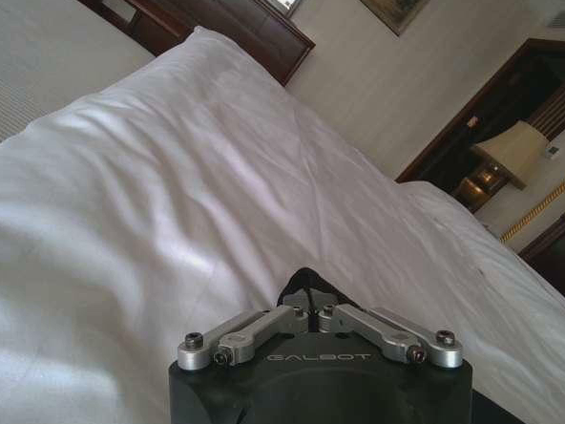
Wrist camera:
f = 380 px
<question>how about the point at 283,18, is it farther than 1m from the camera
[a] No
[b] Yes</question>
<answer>[b]</answer>
